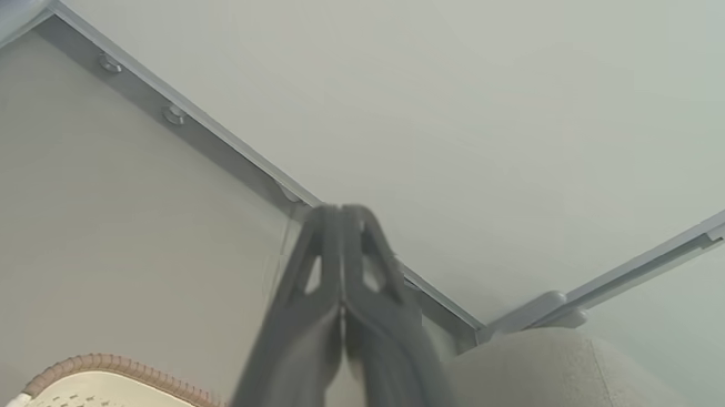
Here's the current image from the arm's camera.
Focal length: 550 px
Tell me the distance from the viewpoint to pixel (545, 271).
Approx. 0.952 m.

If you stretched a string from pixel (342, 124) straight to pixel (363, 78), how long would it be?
Approx. 0.082 m.

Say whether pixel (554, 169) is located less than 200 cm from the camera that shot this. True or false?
True.

